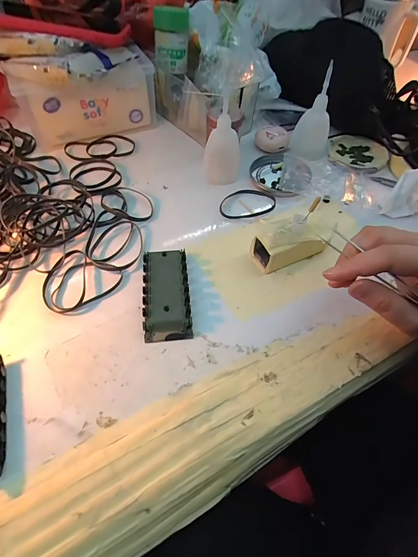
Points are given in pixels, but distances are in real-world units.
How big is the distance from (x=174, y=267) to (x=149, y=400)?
4.96 inches

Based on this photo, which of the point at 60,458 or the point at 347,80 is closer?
the point at 60,458

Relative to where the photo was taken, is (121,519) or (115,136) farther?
(115,136)

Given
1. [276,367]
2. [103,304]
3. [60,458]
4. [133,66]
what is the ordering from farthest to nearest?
[133,66] → [103,304] → [276,367] → [60,458]

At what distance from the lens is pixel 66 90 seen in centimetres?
39.1

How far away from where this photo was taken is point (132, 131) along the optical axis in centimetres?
47.3

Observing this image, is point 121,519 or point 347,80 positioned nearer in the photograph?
point 121,519

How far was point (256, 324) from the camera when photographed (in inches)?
11.53

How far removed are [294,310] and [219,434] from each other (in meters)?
0.13

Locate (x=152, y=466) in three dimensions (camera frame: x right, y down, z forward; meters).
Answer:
(-0.039, 0.130, 0.217)

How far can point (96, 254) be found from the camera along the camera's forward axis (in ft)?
1.10

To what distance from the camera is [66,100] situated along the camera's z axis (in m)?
0.40

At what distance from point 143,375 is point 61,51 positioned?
14.10 inches

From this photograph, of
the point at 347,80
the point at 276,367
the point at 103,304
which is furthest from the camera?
the point at 347,80

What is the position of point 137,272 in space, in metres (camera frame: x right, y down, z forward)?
(-0.073, -0.006, 0.320)

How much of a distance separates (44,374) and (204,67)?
0.42 m

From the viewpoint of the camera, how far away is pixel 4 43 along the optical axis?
1.194 ft

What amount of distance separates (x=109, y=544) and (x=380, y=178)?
0.47 metres

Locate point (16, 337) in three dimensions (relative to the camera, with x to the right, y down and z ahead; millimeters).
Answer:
(-170, 52, 276)

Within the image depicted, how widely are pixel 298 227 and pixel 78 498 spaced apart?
275 mm

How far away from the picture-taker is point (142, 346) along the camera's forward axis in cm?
27.5

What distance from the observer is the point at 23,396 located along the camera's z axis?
0.25m

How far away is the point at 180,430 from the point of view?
0.752 feet
